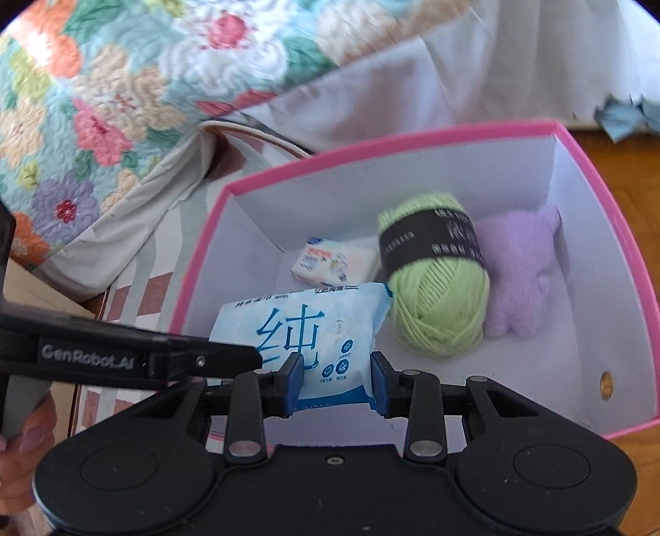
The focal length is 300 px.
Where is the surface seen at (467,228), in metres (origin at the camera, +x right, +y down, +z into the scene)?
(0.092, -0.042, 0.195)

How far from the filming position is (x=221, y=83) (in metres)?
0.23

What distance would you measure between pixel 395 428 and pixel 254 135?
1.040 feet

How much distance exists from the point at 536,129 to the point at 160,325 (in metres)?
0.47

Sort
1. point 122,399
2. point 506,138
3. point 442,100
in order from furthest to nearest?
point 122,399, point 442,100, point 506,138

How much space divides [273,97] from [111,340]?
264mm

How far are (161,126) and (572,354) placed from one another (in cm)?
49.4

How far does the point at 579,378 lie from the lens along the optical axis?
16.9cm

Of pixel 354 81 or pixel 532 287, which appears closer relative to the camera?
pixel 532 287

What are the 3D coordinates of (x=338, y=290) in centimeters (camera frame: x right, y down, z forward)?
(0.2, 0.1, 15.6)

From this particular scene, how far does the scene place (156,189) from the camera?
1.408ft

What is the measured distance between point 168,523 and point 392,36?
27.3 centimetres

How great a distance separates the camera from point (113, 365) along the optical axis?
0.265 ft

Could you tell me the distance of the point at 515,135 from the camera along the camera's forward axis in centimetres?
17.5

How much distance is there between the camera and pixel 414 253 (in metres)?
0.19

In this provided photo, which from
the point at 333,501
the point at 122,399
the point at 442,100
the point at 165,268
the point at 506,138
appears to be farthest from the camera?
the point at 165,268

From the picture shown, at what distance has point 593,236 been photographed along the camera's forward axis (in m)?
0.14

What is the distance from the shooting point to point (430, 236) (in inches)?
7.47

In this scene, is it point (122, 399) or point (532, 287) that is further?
point (122, 399)

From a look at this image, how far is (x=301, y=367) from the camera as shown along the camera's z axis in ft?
0.42

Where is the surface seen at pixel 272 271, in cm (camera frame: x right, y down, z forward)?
(-6.4, -1.9, 31.6)

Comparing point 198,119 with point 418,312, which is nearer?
point 418,312

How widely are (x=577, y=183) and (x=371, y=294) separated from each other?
0.17 metres
